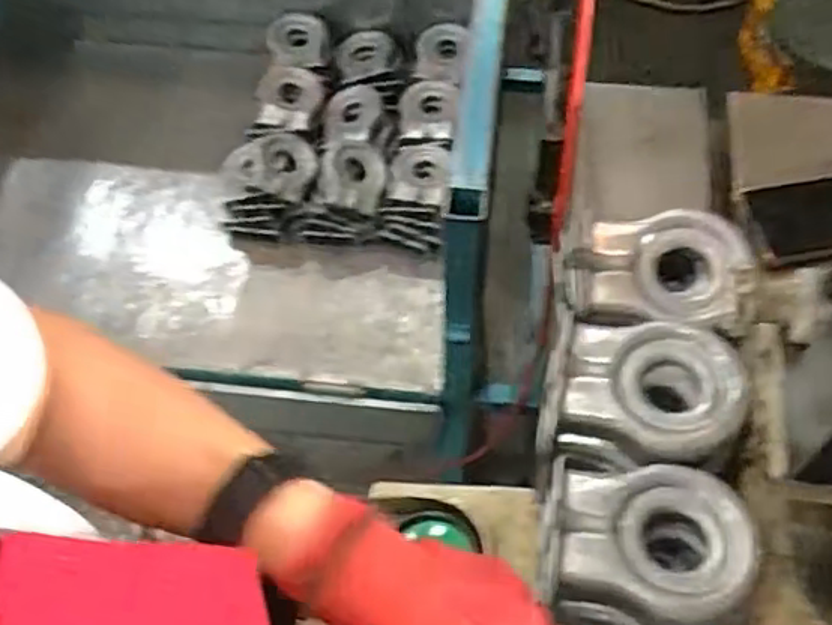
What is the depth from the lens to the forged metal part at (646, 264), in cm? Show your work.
Edge pixels: (563, 260), (753, 281)
Actual span parallel to the image plane: about 14.3 cm
Span in the image = sqrt((753 - 563)^2 + (281 - 260)^2) = 191 px
Focal length: about 840 px
Depth = focal length * actual span / span in the image = 840 * 14.3 / 191 = 62.9 cm
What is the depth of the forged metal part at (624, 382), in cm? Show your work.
Edge pixels: (564, 392), (747, 392)
Actual span parallel to the image plane: about 12.3 cm
Span in the image = 747 - 564 = 183 px
Depth = focal length * actual span / span in the image = 840 * 12.3 / 183 = 56.5 cm
